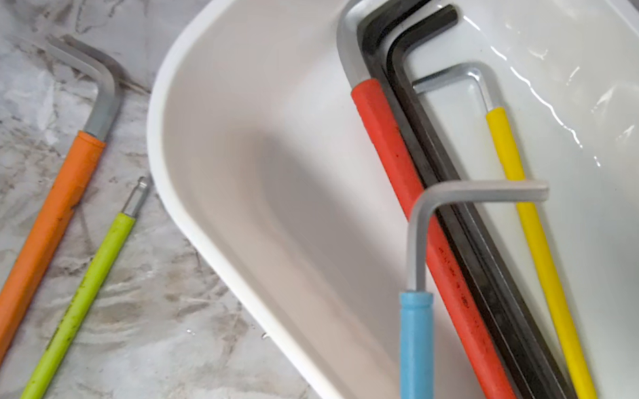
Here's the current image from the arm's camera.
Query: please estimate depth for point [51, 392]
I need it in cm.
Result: 24.4 cm.
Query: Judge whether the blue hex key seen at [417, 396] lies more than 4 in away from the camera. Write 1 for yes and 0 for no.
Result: 0
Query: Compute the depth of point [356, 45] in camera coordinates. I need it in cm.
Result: 22.0 cm.
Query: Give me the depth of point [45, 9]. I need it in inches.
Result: 11.1 in.
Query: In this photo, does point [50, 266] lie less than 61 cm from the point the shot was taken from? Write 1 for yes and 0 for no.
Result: 1
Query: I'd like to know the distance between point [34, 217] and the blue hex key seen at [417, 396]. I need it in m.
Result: 0.239 m.
